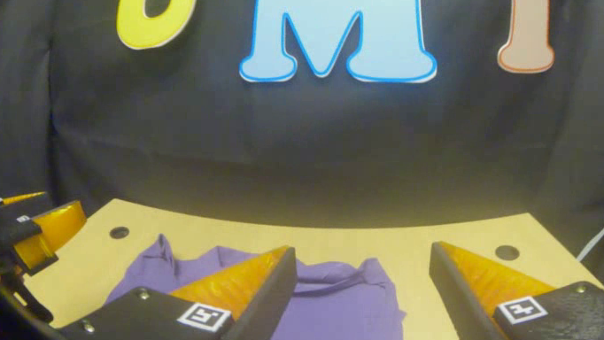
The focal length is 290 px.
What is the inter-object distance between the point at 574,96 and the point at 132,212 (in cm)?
112.0

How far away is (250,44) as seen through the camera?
1.584 feet

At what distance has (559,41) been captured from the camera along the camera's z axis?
0.333 metres

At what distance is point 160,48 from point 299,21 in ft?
1.097

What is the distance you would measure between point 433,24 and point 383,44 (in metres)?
0.101

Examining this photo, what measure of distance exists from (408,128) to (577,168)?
43.4 cm

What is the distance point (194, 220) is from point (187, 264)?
17.9cm

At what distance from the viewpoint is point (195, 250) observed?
55.5cm

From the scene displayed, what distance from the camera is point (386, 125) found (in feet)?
1.575

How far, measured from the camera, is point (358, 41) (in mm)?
420

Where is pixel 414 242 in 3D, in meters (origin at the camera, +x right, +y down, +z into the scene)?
(0.217, 0.174, 0.527)

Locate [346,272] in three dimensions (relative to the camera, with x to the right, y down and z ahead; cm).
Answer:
(6.2, 18.6, 42.3)

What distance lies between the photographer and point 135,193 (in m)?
0.716

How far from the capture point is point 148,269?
1.548 feet

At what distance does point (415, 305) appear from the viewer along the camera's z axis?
1.233 ft

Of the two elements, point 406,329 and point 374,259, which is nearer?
point 406,329

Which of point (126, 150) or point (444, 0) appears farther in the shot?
point (126, 150)

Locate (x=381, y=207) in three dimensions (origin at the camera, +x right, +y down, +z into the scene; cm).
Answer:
(15.8, 9.1, 56.3)

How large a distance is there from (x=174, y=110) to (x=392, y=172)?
0.484m

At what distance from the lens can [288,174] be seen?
0.571m
